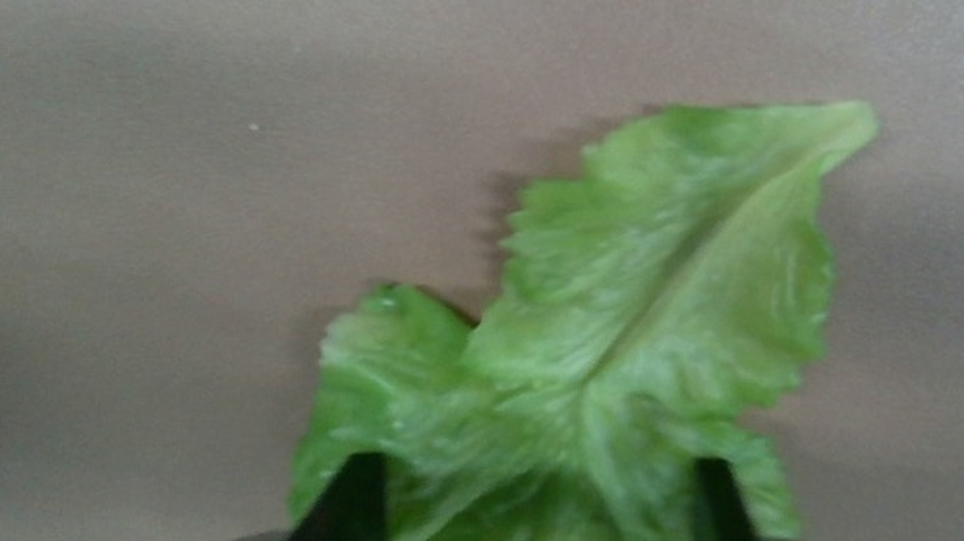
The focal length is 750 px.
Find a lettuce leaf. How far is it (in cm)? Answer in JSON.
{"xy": [661, 304], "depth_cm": 14.4}
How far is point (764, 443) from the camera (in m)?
0.153
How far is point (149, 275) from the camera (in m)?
0.158
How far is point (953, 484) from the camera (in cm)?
17.0
